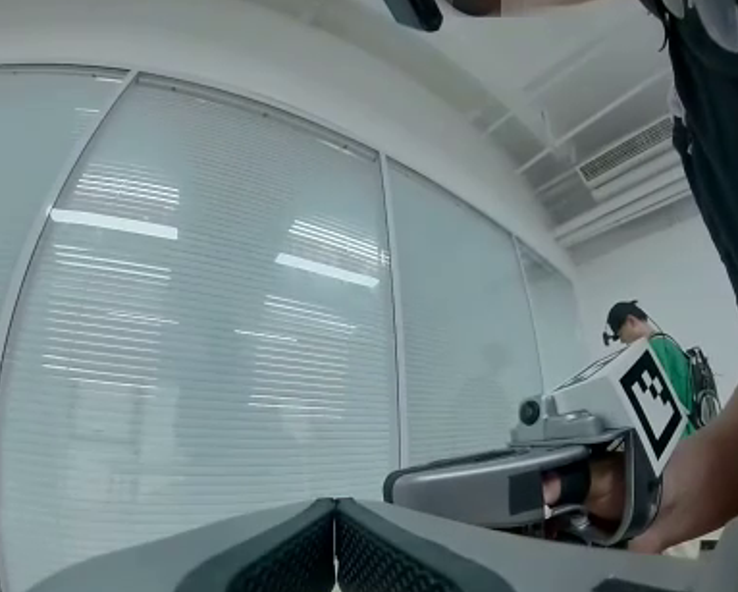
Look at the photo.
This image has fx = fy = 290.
How far is the surface at x=571, y=334 to the surface at x=546, y=166, in inches?
64.5
Guess how far the surface at x=309, y=97 is from the lens. Report lengths in inches.
49.5
I'd like the distance from the camera to the surface at x=546, y=166. Report lengths in inches.
103.2
For this image, determine the depth of the surface at x=363, y=394. Report lengths in inches.
32.7
